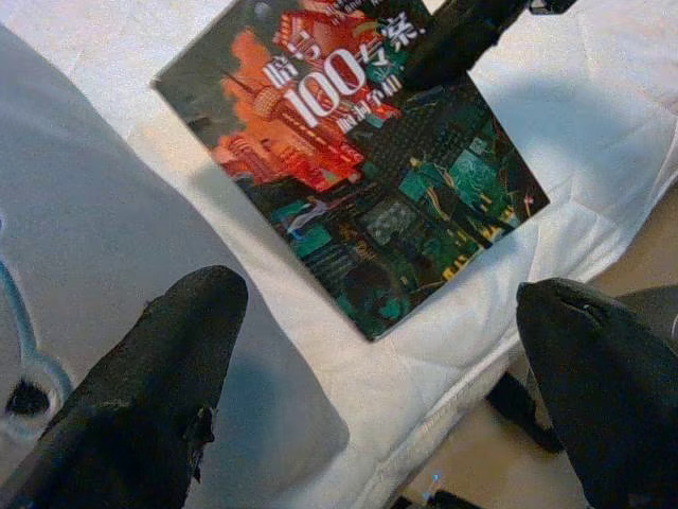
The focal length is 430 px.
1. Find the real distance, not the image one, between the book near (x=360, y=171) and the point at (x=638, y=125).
31.2 centimetres
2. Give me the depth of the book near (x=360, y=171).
26.1 centimetres
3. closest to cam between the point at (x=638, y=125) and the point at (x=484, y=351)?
The point at (x=484, y=351)
